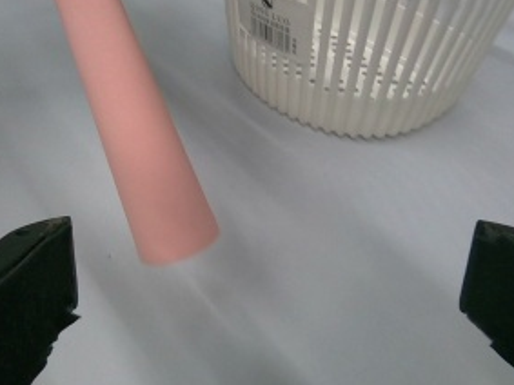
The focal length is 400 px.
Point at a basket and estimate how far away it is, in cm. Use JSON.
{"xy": [358, 53], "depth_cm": 17.4}
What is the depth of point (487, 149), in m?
0.210
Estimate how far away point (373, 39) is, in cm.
17.6
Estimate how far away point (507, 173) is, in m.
0.199
